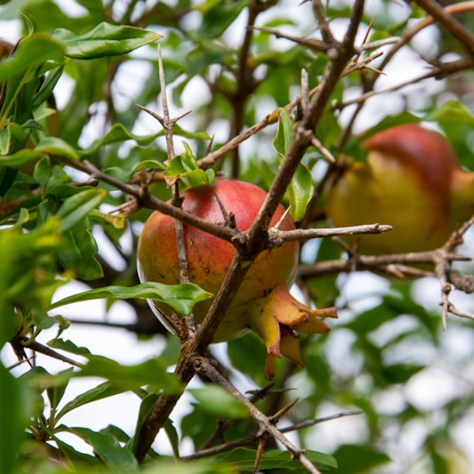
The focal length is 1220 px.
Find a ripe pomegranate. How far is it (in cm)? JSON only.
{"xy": [216, 258], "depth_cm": 52.6}
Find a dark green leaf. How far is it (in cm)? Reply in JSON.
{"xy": [146, 291], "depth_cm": 48.4}
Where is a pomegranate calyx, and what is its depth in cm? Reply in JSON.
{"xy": [284, 325], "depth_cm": 54.4}
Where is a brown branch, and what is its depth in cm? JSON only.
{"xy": [257, 437], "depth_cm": 49.7}
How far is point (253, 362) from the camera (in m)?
0.703
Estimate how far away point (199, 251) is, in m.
0.526
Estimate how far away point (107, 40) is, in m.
0.514
